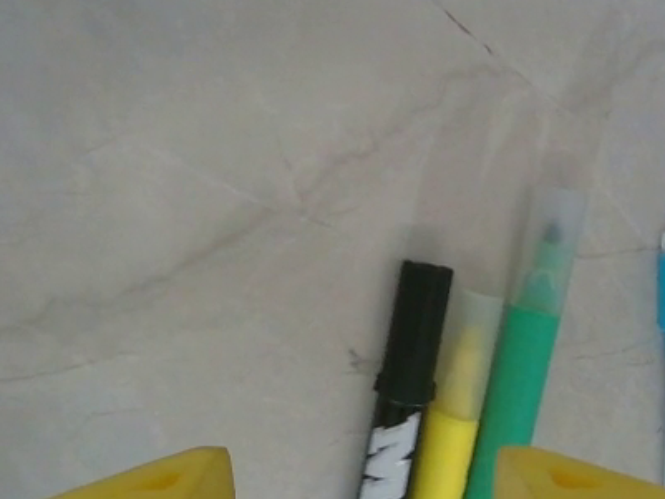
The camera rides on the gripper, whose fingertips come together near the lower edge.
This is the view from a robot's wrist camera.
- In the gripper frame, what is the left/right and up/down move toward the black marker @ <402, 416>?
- 1.1 cm right; 4.9 cm down.
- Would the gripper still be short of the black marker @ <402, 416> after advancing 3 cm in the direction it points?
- Yes.
